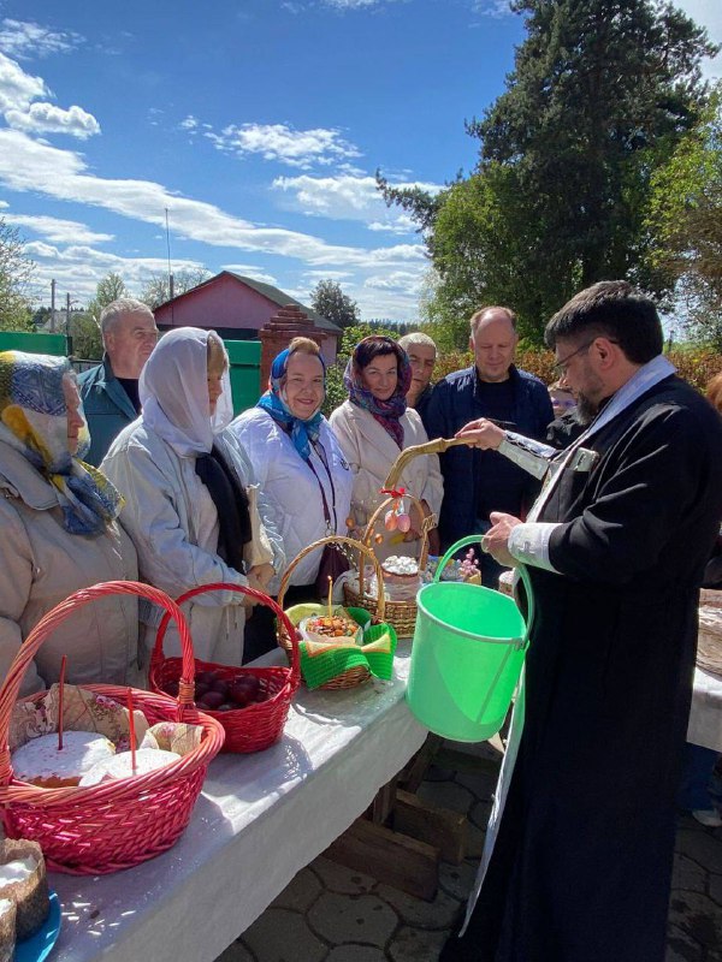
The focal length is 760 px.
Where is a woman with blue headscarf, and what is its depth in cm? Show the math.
Location: (299, 458)
Edges: (291, 340), (311, 595)
Size in pixels = √((311 − 291)² + (595 − 340)²) = 256 px
Real size ≈ 79.2 cm
Distance = focal length × real size ÷ size in pixels = 760 × 79.2 ÷ 256 = 235.1 cm
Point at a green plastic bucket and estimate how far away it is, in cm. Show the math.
Location: (465, 655)
Edges: (457, 740), (477, 535)
Size in pixels = √((477 − 457)² + (740 − 535)²) = 206 px
Real size ≈ 43.8 cm
Distance = focal length × real size ÷ size in pixels = 760 × 43.8 ÷ 206 = 161.6 cm
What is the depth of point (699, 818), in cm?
253.3
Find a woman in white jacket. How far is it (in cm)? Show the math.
Location: (191, 496)
Edges: (170, 332), (215, 661)
Size in pixels = √((215 − 170)² + (661 − 332)²) = 332 px
Real size ≈ 82.5 cm
Distance = focal length × real size ÷ size in pixels = 760 × 82.5 ÷ 332 = 188.9 cm
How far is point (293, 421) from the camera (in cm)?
237.5
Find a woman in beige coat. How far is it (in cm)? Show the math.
Location: (384, 440)
Edges: (370, 337), (403, 553)
Size in pixels = √((403 − 370)² + (553 − 337)²) = 219 px
Real size ≈ 78.5 cm
Distance = focal length × real size ÷ size in pixels = 760 × 78.5 ÷ 219 = 272.4 cm
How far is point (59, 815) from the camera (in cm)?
117.8
